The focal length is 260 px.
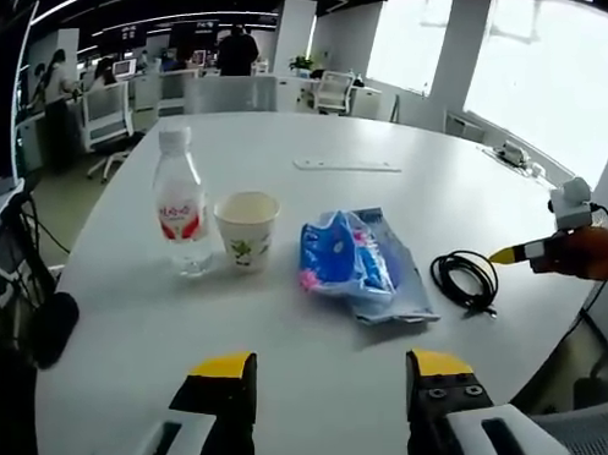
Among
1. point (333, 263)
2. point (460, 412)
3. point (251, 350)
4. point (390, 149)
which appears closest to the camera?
point (460, 412)

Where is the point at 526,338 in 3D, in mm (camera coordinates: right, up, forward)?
(319, -158, 244)

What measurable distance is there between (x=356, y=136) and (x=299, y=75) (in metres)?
3.115

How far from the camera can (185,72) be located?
1905 mm

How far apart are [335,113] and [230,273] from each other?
3456mm

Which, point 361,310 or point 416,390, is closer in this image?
point 416,390

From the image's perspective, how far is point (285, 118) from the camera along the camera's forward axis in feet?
3.195

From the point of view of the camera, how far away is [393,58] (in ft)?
11.296

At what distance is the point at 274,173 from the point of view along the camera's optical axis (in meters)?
0.541

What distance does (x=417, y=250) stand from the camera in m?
0.384

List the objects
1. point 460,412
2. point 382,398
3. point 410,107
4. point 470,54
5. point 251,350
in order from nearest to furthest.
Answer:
1. point 460,412
2. point 382,398
3. point 251,350
4. point 470,54
5. point 410,107

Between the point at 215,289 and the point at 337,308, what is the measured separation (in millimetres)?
142

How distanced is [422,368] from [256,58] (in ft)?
9.613

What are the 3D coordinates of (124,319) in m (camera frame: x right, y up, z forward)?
(-0.207, -0.098, 0.227)

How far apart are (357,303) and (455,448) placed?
0.772ft

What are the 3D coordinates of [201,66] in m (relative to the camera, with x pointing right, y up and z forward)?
(-1.353, 2.035, 2.639)

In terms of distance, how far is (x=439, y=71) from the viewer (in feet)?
8.555

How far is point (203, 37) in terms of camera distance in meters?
2.415

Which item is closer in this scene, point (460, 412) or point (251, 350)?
point (460, 412)

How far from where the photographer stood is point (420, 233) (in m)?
0.427

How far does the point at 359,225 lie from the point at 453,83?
3257 mm

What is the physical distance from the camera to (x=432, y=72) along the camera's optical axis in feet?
9.113

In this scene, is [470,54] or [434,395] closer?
[434,395]
